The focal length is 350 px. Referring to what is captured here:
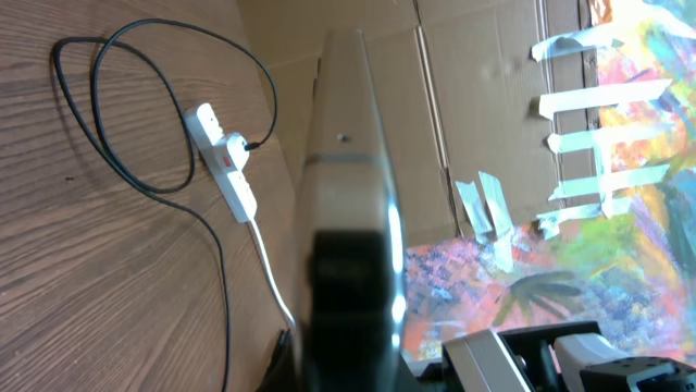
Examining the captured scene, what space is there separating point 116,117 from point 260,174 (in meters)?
0.401

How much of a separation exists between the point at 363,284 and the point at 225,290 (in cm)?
51.8

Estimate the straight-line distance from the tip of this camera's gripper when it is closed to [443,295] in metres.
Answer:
1.127

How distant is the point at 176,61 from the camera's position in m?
0.537

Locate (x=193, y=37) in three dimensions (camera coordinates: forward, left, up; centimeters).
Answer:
(61.0, 27.1, 27.6)

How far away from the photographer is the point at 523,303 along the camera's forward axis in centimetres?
114.3

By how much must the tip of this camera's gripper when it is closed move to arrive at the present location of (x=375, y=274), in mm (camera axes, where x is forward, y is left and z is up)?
(-42, -5, 22)

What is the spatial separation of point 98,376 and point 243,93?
2.061 ft

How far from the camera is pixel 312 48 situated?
36.57 inches

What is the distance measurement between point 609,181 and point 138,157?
116.9 cm

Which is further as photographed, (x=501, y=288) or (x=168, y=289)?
(x=501, y=288)

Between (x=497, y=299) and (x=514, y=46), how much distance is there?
2.503 feet

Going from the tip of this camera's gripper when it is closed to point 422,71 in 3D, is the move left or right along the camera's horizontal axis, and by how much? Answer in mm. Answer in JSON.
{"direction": "right", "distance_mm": 196}

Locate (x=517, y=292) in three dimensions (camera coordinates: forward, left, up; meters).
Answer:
(1.132, -0.541, -0.308)

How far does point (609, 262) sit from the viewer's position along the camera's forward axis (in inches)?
42.98

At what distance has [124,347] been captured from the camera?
0.324 metres

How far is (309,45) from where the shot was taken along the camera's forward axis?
3.040 ft

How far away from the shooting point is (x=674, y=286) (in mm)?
1108

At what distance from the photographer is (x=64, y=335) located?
0.892 ft

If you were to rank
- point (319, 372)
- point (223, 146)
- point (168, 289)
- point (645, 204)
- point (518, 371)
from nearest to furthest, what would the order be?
point (319, 372) → point (518, 371) → point (168, 289) → point (223, 146) → point (645, 204)

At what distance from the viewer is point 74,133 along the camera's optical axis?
325 millimetres

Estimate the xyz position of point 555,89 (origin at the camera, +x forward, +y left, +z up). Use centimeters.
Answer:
(94.2, -55.4, 28.7)

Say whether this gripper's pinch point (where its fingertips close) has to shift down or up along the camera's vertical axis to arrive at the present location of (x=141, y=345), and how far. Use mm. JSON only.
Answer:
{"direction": "down", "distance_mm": 112}

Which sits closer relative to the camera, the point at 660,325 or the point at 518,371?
the point at 518,371

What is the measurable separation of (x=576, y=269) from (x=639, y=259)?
19.0 cm

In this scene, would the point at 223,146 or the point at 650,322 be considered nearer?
the point at 223,146

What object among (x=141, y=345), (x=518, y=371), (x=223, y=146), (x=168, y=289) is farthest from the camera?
(x=223, y=146)
